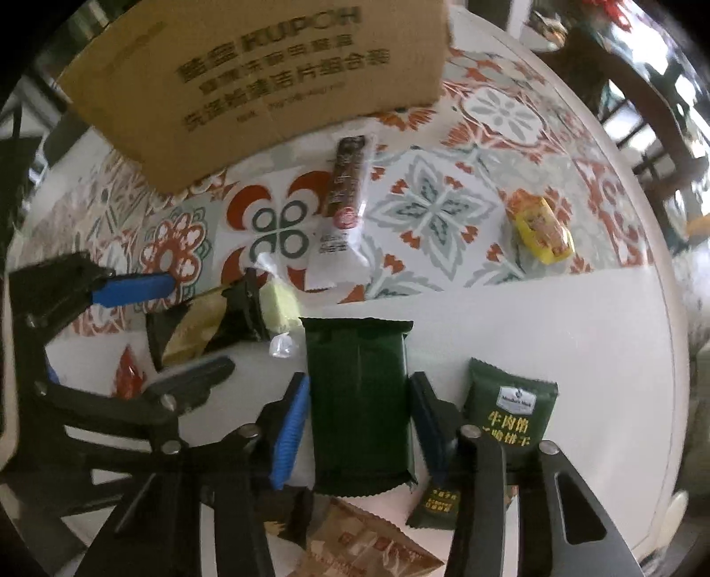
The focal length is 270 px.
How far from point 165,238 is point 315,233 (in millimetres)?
121

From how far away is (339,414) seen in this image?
0.110 metres

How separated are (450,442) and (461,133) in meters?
0.190

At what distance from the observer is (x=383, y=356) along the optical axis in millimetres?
116

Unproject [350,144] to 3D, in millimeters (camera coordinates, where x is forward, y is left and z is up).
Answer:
(143, 5, 97)

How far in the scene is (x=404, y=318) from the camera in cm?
13.2

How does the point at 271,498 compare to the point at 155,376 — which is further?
the point at 155,376

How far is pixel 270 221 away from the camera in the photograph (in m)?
0.153

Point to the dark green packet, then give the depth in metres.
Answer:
[359, 399], 0.111 metres

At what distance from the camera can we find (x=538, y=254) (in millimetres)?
122

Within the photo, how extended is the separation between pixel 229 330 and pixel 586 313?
202 millimetres

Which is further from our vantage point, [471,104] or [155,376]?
[471,104]

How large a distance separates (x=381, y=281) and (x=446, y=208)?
58mm

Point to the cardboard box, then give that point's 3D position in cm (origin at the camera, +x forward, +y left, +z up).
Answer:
[262,84], at (11.3, 5.7, 12.9)

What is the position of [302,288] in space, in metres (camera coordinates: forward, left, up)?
(0.140, 0.030, 0.009)

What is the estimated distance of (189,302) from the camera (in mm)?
136

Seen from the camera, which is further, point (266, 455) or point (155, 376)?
point (155, 376)

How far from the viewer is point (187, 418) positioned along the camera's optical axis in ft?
0.427

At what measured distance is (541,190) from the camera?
0.464ft
